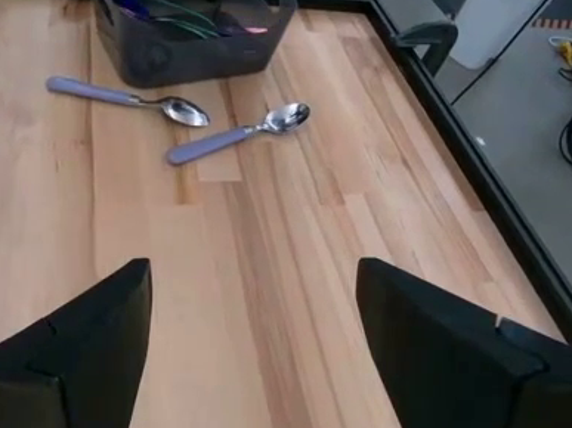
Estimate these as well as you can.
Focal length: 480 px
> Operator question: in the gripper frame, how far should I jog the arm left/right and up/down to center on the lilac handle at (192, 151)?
In gripper coordinates, pointing the fingers straight at the lilac handle at (192, 151) calls for a shift of 35mm left and 68mm down.
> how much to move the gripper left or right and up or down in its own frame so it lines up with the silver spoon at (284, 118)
It's 60mm right and 50mm down in the gripper's frame.
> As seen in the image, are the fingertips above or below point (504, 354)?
In the image, the fingertips are above point (504, 354).
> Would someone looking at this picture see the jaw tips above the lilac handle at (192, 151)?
No.
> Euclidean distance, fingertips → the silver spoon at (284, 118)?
I estimate 420mm.
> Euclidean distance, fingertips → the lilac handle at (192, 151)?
I estimate 356mm.
